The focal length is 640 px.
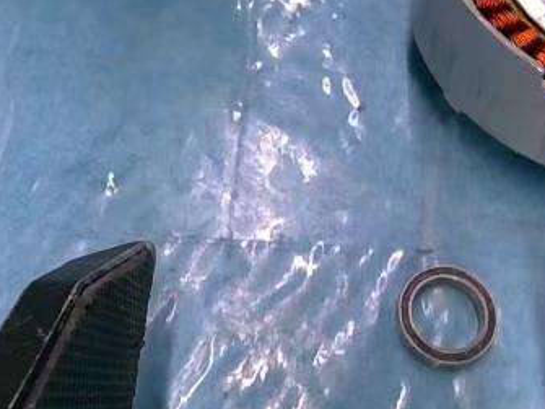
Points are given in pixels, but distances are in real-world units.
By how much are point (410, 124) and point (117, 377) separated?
9.3cm

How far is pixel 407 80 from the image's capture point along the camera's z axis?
156 mm

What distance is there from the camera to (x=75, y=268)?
0.289 ft

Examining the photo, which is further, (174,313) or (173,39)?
(173,39)

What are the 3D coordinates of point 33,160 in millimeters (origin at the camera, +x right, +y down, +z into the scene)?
(-52, -9, 142)

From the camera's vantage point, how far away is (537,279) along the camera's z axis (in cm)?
13.2

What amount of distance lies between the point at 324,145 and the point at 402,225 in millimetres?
25

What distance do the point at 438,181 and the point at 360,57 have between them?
1.49 inches

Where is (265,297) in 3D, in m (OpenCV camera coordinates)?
(-0.001, 0.019, 0.128)

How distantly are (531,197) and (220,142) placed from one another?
0.071 m

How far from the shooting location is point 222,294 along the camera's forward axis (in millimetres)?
128

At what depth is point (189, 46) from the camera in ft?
0.521

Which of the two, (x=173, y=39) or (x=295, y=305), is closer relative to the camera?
(x=295, y=305)

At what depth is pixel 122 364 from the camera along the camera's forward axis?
0.088 meters

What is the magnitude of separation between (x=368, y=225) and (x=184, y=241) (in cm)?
3.9

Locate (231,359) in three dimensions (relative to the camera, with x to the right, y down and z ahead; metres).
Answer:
(-0.007, 0.029, 0.122)

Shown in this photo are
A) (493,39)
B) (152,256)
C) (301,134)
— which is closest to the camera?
(152,256)

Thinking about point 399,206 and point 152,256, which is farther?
point 399,206

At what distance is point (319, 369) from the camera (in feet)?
0.400

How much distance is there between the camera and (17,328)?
7.2 cm

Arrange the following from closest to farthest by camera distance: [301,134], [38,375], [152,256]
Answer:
[38,375] → [152,256] → [301,134]

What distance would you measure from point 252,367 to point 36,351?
2.33 inches

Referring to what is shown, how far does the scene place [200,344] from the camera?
123 mm
